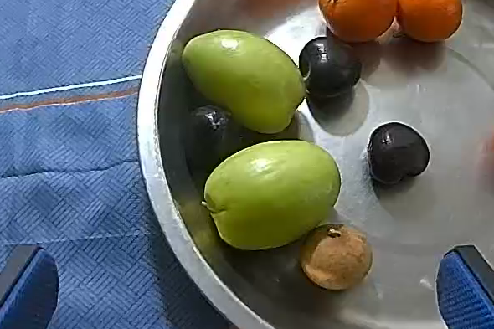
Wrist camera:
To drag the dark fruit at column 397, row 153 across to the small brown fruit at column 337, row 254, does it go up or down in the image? Down.
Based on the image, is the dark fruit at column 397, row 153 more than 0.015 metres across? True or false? True.
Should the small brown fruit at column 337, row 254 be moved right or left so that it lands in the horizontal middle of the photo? Left.
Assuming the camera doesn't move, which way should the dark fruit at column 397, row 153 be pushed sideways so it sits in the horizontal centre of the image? Left.
